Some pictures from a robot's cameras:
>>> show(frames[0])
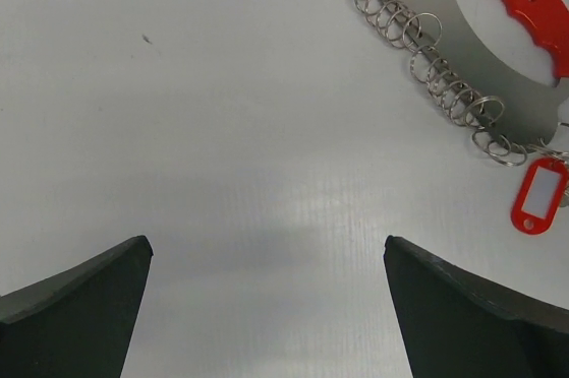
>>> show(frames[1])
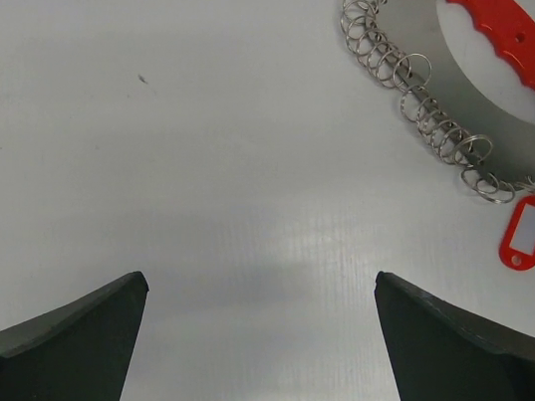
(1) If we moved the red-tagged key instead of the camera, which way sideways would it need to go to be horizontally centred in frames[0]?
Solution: Left
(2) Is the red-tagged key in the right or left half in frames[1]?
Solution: Right
